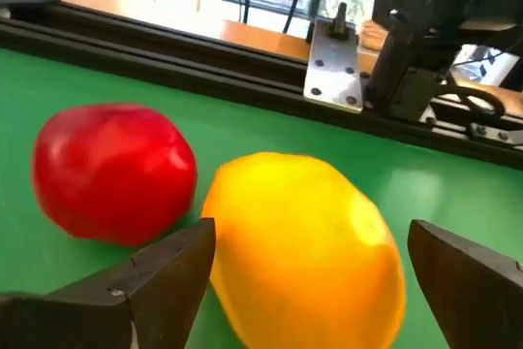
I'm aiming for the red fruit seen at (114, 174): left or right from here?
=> Left
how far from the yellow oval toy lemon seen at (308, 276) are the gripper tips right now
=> 18 mm
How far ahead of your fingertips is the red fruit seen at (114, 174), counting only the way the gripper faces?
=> 24 mm
